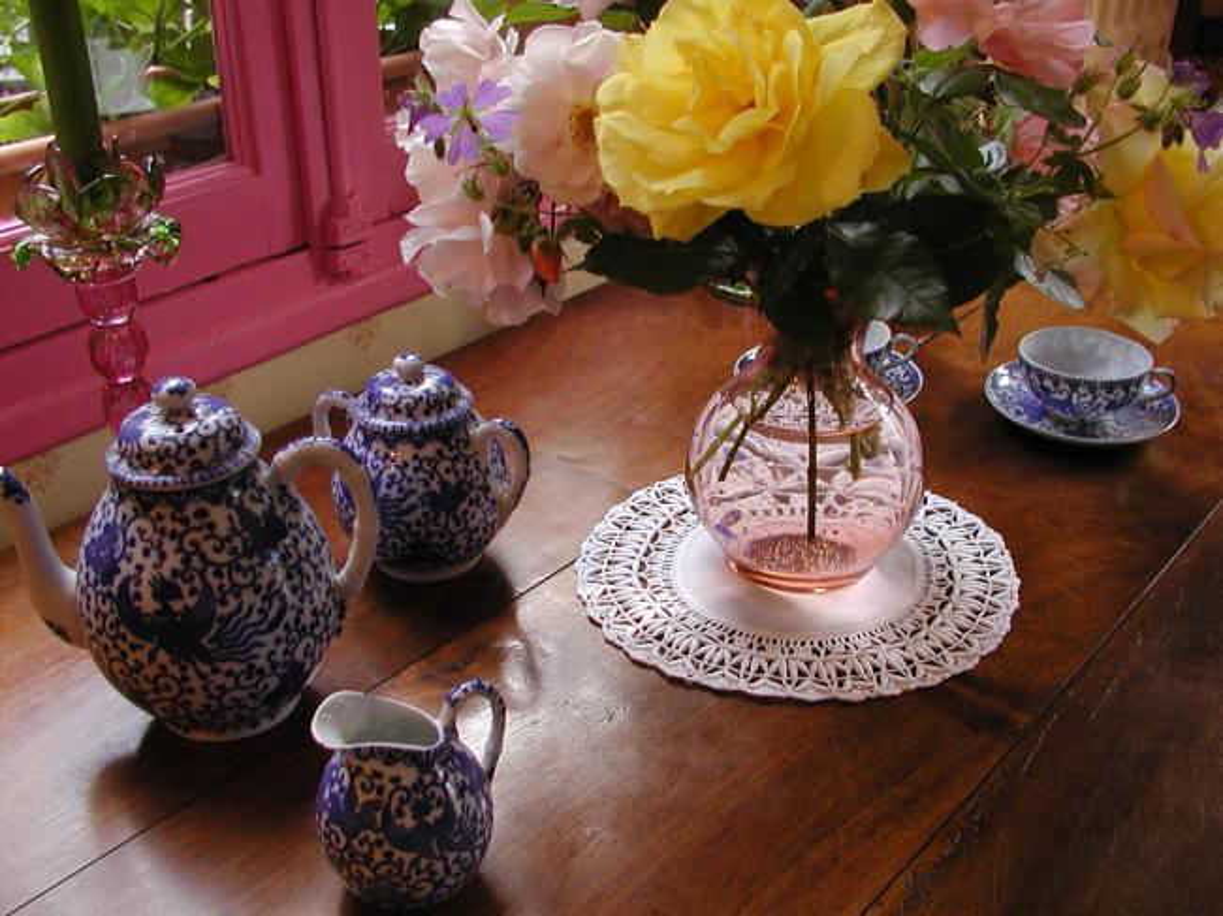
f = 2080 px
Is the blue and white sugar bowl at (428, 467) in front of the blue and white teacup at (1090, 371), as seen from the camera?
Yes
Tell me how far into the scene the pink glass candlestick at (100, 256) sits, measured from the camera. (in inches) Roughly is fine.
48 in
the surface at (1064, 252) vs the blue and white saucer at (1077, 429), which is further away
The blue and white saucer at (1077, 429)
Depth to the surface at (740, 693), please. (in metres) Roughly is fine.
1.15 m
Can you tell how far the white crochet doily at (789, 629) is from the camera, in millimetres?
1196 mm
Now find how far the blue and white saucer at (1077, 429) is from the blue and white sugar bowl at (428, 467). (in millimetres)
469 mm
